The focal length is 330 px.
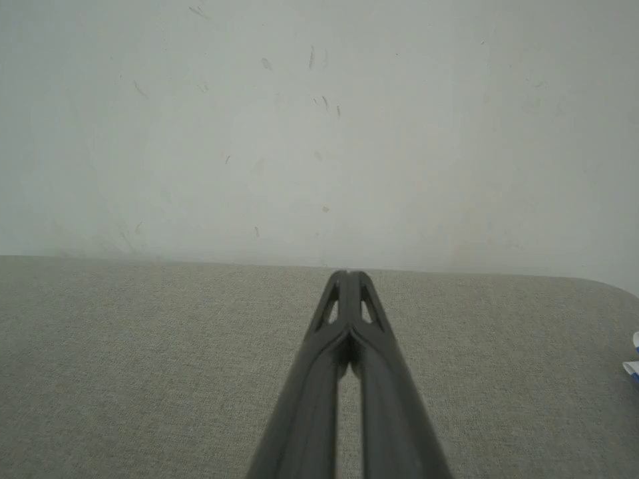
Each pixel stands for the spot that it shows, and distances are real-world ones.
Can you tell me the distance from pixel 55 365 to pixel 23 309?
139 millimetres

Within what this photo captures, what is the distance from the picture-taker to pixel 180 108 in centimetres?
50.5

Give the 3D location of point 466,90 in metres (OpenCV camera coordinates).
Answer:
(0.196, -0.198, 0.417)

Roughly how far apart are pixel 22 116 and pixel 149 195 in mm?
232

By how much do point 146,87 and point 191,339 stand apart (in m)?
0.384

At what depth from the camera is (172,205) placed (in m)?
0.602

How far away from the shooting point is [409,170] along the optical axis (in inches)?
19.26

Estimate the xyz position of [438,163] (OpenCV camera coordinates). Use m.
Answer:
(0.177, -0.114, 0.475)

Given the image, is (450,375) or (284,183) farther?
(284,183)

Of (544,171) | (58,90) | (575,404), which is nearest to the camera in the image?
(575,404)

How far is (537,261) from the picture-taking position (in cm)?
52.4

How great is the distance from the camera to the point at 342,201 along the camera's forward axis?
21.11 inches

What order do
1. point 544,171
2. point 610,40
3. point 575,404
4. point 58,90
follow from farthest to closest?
1. point 58,90
2. point 544,171
3. point 610,40
4. point 575,404

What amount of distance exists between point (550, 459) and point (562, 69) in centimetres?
43.5

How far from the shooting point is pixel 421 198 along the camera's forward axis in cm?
50.8

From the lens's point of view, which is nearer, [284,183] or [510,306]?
[510,306]

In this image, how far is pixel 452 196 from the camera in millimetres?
498

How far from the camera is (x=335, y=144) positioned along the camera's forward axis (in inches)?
19.27

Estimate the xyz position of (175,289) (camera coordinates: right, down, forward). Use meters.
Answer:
(-0.175, 0.061, 0.419)

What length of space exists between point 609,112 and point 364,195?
1.162 ft

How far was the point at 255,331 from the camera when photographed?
336mm

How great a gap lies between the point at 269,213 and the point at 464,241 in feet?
1.102

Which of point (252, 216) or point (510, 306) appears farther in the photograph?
point (252, 216)
